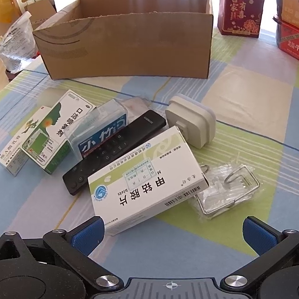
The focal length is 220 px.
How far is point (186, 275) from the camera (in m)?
0.206
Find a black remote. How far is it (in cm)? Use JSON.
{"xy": [116, 150], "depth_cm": 26.7}
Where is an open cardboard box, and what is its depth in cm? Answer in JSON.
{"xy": [128, 47], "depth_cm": 33.8}
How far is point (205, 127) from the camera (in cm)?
26.0
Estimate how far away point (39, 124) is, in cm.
26.4
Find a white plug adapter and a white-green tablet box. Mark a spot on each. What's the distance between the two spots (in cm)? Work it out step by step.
White plug adapter: at (193, 122), depth ~ 25.1 cm
White-green tablet box: at (146, 188), depth ~ 21.3 cm
Offset across the image ~ 8.8 cm
Depth offset = 25.1 - 21.3 = 3.8 cm
Distance = sqrt(offset across the image**2 + depth offset**2) = sqrt(8.8**2 + 3.8**2) = 9.6 cm
